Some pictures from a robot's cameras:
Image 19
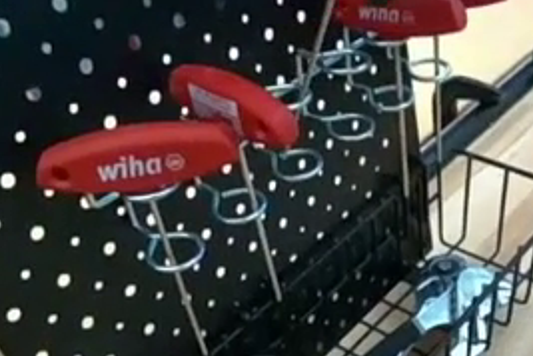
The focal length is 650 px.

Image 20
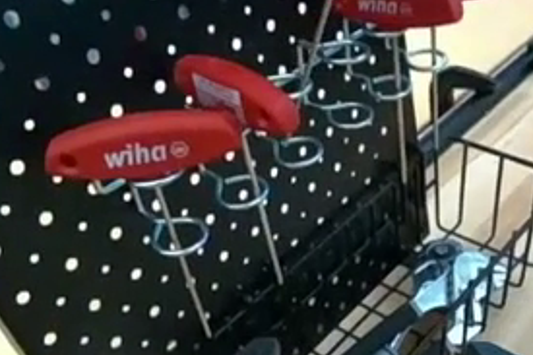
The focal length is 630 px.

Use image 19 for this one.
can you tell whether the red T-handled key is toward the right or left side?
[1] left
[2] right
[2] right
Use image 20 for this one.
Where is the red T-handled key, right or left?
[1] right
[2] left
[1] right
